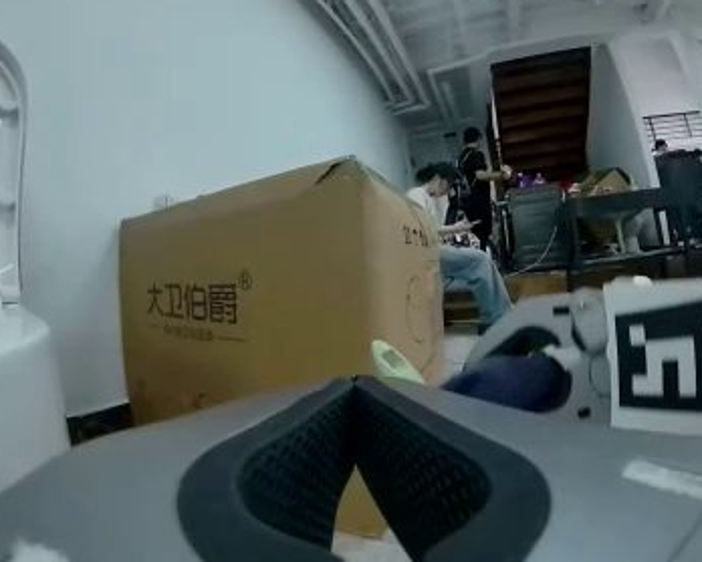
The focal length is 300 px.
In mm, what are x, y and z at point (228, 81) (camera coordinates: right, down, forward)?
(-565, -886, 1142)

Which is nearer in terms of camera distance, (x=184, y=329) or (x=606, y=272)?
(x=184, y=329)

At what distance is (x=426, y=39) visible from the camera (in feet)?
8.142

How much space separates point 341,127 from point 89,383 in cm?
217.4

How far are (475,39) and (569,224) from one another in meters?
2.150

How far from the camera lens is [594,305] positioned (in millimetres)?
156

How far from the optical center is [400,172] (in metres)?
3.534

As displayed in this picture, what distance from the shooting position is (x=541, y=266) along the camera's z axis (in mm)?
2546

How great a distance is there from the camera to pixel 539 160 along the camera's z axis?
11.643 feet

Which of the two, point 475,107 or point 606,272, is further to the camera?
point 475,107

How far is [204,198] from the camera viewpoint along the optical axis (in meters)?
0.599

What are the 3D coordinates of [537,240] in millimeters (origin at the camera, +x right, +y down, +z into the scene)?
(1729, -329, 2546)

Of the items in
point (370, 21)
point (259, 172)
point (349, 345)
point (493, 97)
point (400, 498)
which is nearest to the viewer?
point (400, 498)

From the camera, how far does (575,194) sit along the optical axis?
223.3 centimetres

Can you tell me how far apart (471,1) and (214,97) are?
256.4 cm

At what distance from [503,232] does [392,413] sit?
3317mm

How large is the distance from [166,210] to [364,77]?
109.82 inches

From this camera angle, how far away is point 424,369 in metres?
0.630

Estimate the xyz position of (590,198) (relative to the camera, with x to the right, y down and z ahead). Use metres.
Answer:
(1.795, -0.559, 1.870)

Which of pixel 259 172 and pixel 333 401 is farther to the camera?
pixel 259 172

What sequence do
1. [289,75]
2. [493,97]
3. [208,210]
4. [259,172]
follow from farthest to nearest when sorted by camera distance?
[493,97]
[289,75]
[259,172]
[208,210]

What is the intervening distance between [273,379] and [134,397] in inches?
23.41

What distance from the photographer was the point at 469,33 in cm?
234.9
